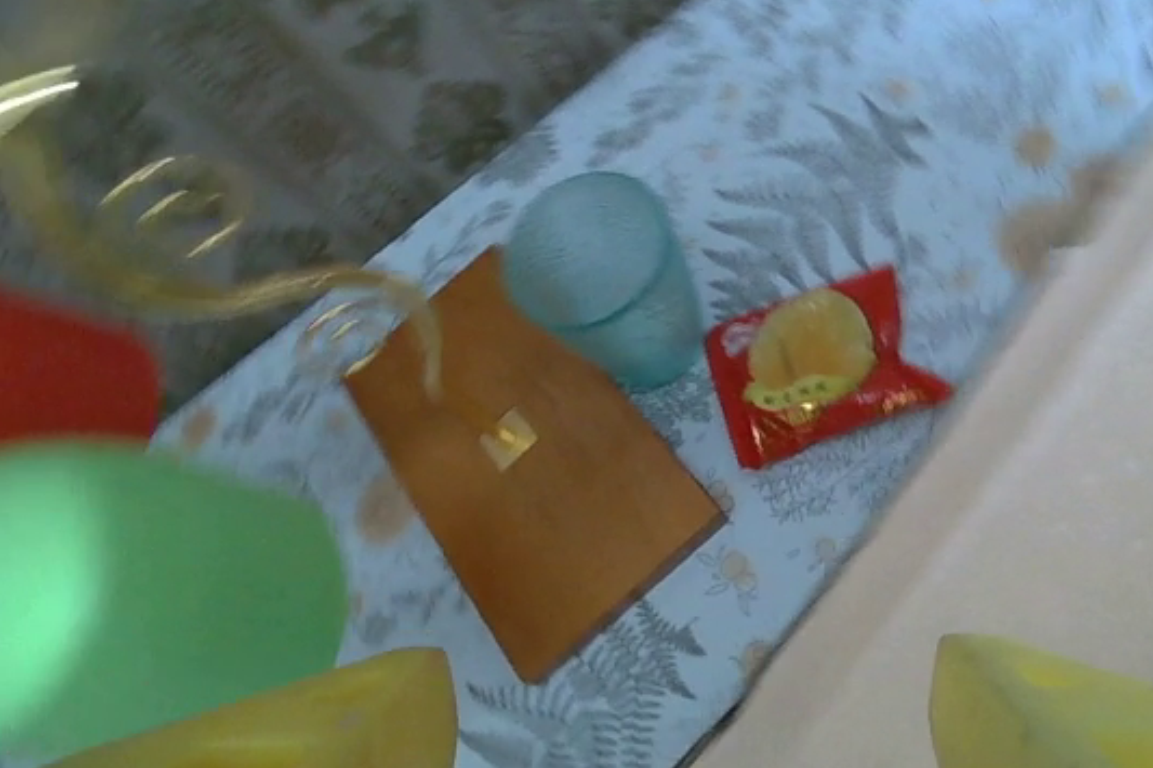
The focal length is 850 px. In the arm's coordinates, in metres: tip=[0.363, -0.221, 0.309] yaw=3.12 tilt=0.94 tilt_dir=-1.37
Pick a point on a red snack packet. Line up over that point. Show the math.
Red snack packet: pixel (820, 364)
Going straight down, the gripper lands at: (895, 755)
Error right in the image ~ -0.012 m
Error up in the image ~ 0.162 m
Image right, in the arm's axes = (cos(yaw), sin(yaw)) = (cos(3.12), sin(3.12)) = (-1.000, 0.022)
Image up, in the arm's axes = (-sin(yaw), cos(yaw)) = (-0.022, -1.000)
Move = error right * image right + error up * image up = -0.012 * (-1.000, 0.022) + 0.162 * (-0.022, -1.000) = (0.008, -0.162) m
New position = tip + move = (0.363, -0.221) + (0.008, -0.162) = (0.371, -0.383) m
Length of the move = sqrt(0.008**2 + (-0.162)**2) = 0.162 m
Already lined up (within 0.02 m)? 0.162 >= 0.02, so no
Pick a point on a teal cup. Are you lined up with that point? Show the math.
Teal cup: pixel (604, 277)
Going straight down, the gripper lands at: (895, 755)
Error right in the image ~ -0.089 m
Error up in the image ~ 0.180 m
Image right, in the arm's axes = (cos(yaw), sin(yaw)) = (cos(3.12), sin(3.12)) = (-1.000, 0.022)
Image up, in the arm's axes = (-sin(yaw), cos(yaw)) = (-0.022, -1.000)
Move = error right * image right + error up * image up = -0.089 * (-1.000, 0.022) + 0.180 * (-0.022, -1.000) = (0.085, -0.182) m
New position = tip + move = (0.363, -0.221) + (0.085, -0.182) = (0.448, -0.403) m
Length of the move = sqrt(0.085**2 + (-0.182)**2) = 0.201 m
Lined up (within 0.02 m)? 0.201 >= 0.02, so no
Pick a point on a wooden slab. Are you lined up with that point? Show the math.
Wooden slab: pixel (528, 483)
Going straight down, the gripper lands at: (895, 755)
Error right in the image ~ -0.162 m
Error up in the image ~ 0.125 m
Image right, in the arm's axes = (cos(yaw), sin(yaw)) = (cos(3.12), sin(3.12)) = (-1.000, 0.022)
Image up, in the arm's axes = (-sin(yaw), cos(yaw)) = (-0.022, -1.000)
Move = error right * image right + error up * image up = -0.162 * (-1.000, 0.022) + 0.125 * (-0.022, -1.000) = (0.159, -0.129) m
New position = tip + move = (0.363, -0.221) + (0.159, -0.129) = (0.522, -0.350) m
Length of the move = sqrt(0.159**2 + (-0.129)**2) = 0.205 m
Lined up (within 0.02 m)? 0.205 >= 0.02, so no
